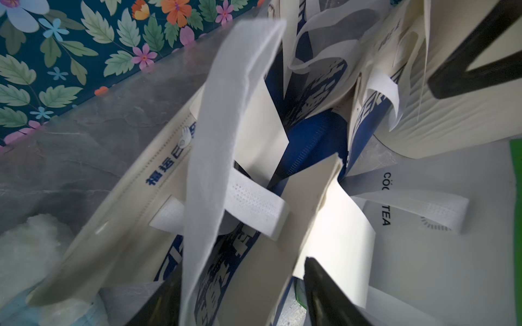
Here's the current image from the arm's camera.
Prompt: Estimate the distance from the camera to the white takeout receipt at column 338, row 231. Roughly is fine.
Response: 15 cm

Prompt: Does the white takeout receipt at column 338, row 231 appear on the right-hand side relative to the gripper? Write 1 for yes and 0 for no.
Response: 1

